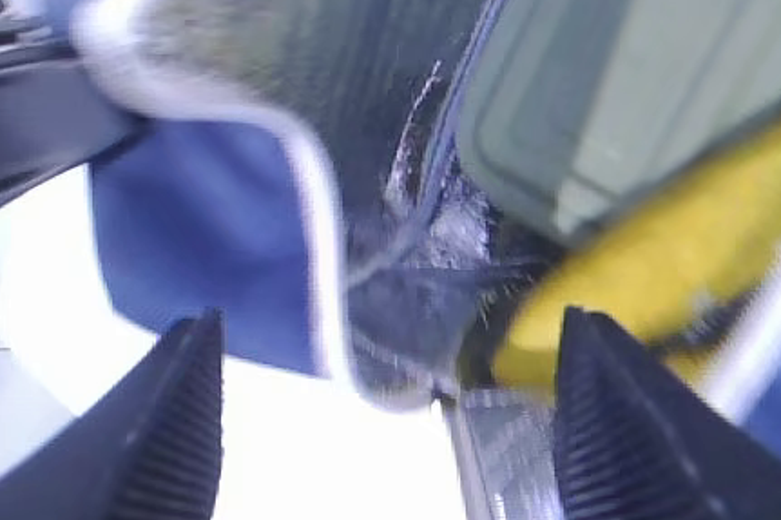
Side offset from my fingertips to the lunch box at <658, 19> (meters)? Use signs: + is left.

-0.096

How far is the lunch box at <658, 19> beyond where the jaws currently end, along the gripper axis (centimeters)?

19.3

